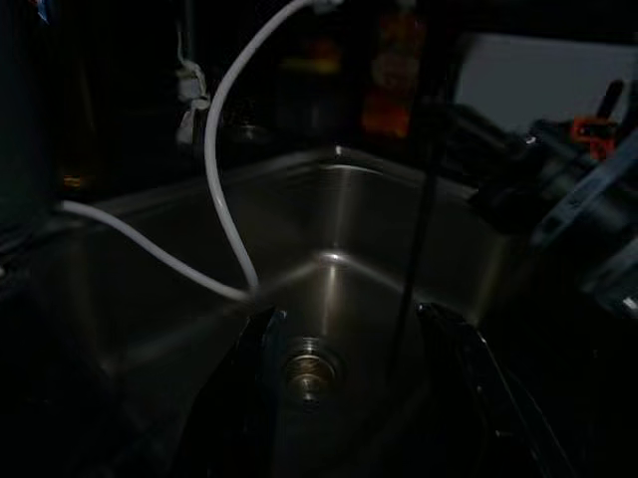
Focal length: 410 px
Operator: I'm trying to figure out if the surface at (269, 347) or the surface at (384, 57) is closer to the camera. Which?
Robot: The surface at (269, 347) is nearer.
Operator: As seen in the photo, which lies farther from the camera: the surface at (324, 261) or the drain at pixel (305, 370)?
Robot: The surface at (324, 261) is the farther one.
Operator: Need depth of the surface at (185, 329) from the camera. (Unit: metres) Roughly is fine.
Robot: Maybe 0.53 meters.
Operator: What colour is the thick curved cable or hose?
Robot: The curved cable or hose is white.
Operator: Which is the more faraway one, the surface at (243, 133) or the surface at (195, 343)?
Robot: The farther one is the surface at (243, 133).
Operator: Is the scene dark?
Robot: Yes, the scene is very dark.
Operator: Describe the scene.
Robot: A dimly lit metal sink is seen from above, with a pale cable or hose looping down into it. Dark gripper fingers reach in from the bottom of the view, and blurry dark equipment is on the right. An orange bottle-like object and other items stand in the shadows behind the sink.
